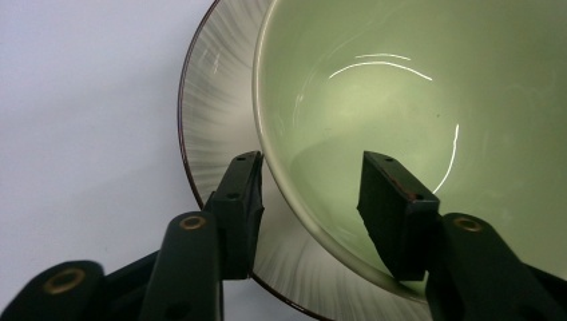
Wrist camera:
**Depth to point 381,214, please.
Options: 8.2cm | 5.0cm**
8.2cm

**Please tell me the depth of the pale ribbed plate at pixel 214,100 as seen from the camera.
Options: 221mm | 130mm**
130mm

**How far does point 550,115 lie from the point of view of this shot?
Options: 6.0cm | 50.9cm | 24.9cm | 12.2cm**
12.2cm

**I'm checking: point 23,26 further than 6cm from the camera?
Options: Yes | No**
Yes

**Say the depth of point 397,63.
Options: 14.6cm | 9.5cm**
14.6cm

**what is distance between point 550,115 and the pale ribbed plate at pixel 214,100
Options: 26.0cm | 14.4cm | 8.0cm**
14.4cm

